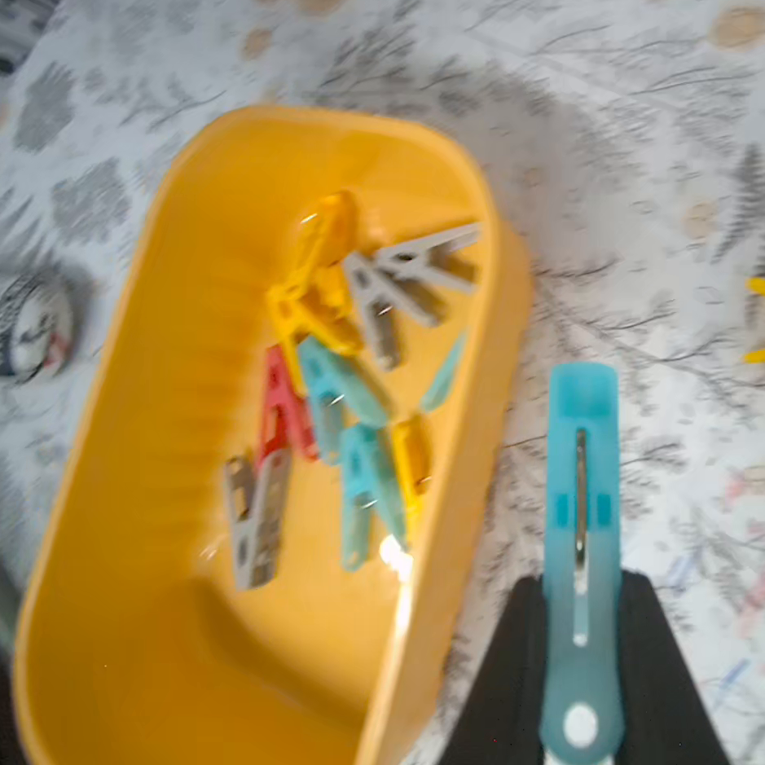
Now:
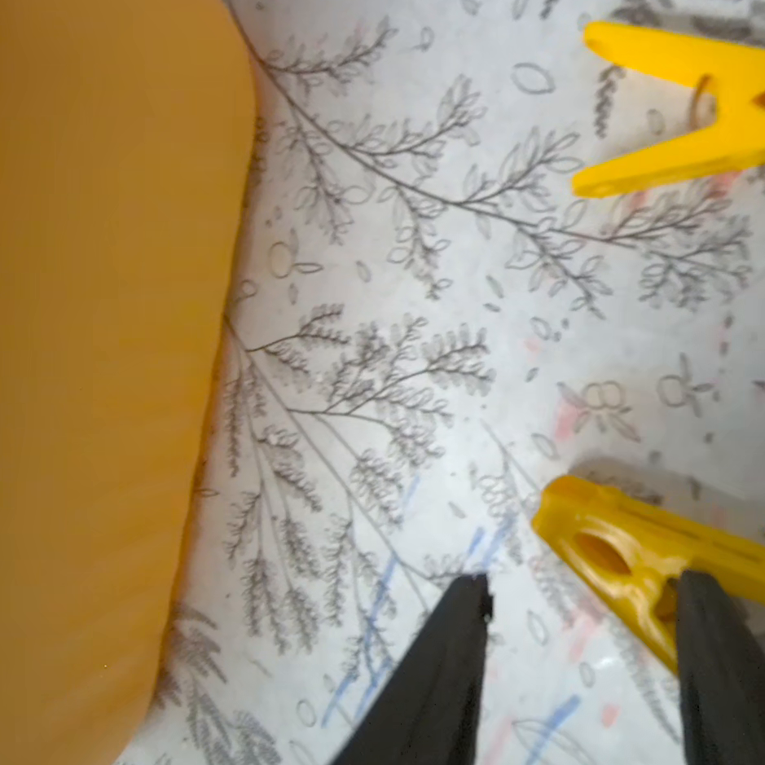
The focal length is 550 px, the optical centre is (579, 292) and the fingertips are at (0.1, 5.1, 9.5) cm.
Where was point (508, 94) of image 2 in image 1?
[693, 302]
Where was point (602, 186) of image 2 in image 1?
[759, 360]
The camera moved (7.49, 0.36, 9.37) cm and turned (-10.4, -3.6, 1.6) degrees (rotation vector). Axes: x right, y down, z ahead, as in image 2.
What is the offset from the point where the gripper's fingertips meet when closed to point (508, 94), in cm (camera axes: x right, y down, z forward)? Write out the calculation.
In image 1: (693, 302)
Lens distortion: small
Without the rotation = (693, 302) rotated by (10.4, 3.6, -1.6) degrees = (730, 197)
Disparity in x = 730 - 508 = 222 px
Pixels from centre = 730 - 579 = 151 px
Depth = (focal length * move right - pixels from centre * move ahead) / disparity = (550 * 7.49 - 151 * 9.37) / 222 = (4119.5 - 1414.87) / 222 = 2704.63 / 222 = 12.2 cm
Right of the camera ≈ -1.6 cm
Down from the camera ≈ -4.1 cm
Offset = (right, down, depth) - fingertips = (-1.6, -4.1, 12.2) - (0.1, 5.1, 9.5) = (-1.7, -9.2, 2.7) cm
Would closing now pinch that exact spot? no
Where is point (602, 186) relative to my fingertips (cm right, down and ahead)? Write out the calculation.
In image 1: (759, 360)
Lens distortion: small
Without the rotation = (759, 360) rotated by (10.4, 3.6, -1.6) degrees = (798, 255)
Disparity in x = 798 - 602 = 196 px
Pixels from centre = 798 - 579 = 219 px
Depth = (focal length * move right - pixels from centre * move ahead) / disparity = (550 * 7.49 - 219 * 9.37) / 196 = (4119.5 - 2052.03) / 196 = 2067.47 / 196 = 10.5 cm
Right of the camera = (x - centre x) * depth / focal length = (602 - 579) * 10.5 / 550 = 0.4 cm
Down from the camera = (y - centre y) * depth / focal length = (186 - 292) * 10.5 / 550 = -2.0 cm
Offset = (right, down, depth) - fingertips = (0.4, -2.0, 10.5) - (0.1, 5.1, 9.5) = (0.3, -7.1, 1.0) cm
Would closing now pinch that exact spot? no
